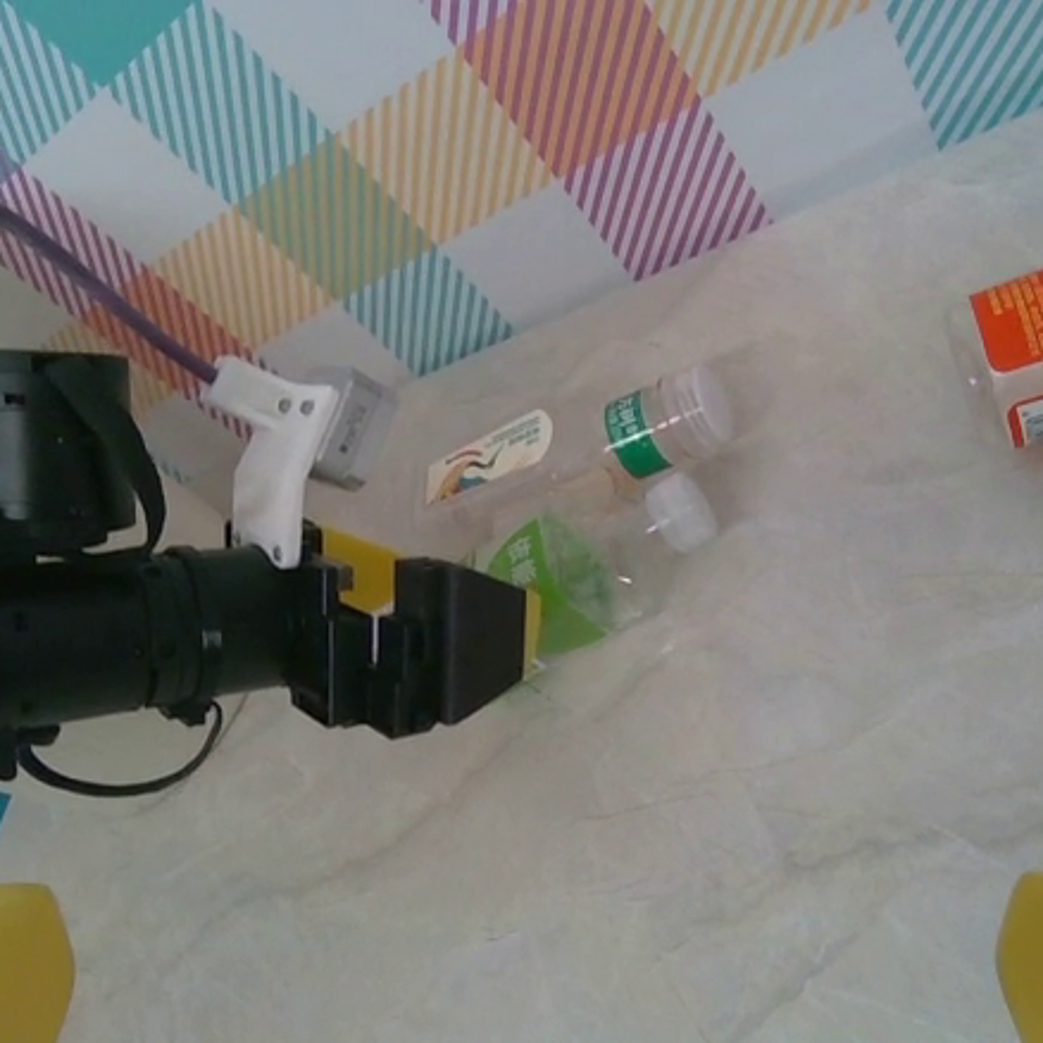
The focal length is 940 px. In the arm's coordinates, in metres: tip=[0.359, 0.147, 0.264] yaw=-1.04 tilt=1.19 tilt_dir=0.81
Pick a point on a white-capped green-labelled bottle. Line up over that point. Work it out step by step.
White-capped green-labelled bottle: pixel (598, 565)
Spot straight below the gripper: below the image
Gap right in the image ≈ -0.114 m
Gap up in the image ≈ 0.240 m
Image right, in the arm's axes = (cos(yaw), sin(yaw)) = (cos(-1.04), sin(-1.04)) = (0.506, -0.862)
Image up, in the arm's axes = (-sin(yaw), cos(yaw)) = (0.862, 0.506)
Move = gap right × image right + gap up × image up = -0.114 × (0.506, -0.862) + 0.240 × (0.862, 0.506) = (0.149, 0.220) m
Target = tip + move = (0.359, 0.147) + (0.149, 0.220) = (0.508, 0.367) m
Distance to move = √(0.149² + 0.220²) = 0.266 m
Lined up to begin with (within 0.02 m)? 0.266 ≥ 0.02, so no
